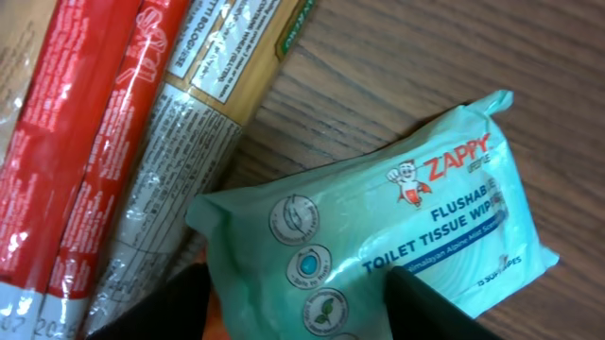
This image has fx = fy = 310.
pixel (384, 280) depth value	9.3 cm.
depth of pixel (206, 184)	10.1 cm.
camera-to-pixel (283, 134) distance	12.5 cm.
less depth (pixel (489, 91) vs pixel (42, 56))	Pixel (42, 56).
pixel (442, 291) depth from viewpoint	9.9 cm.
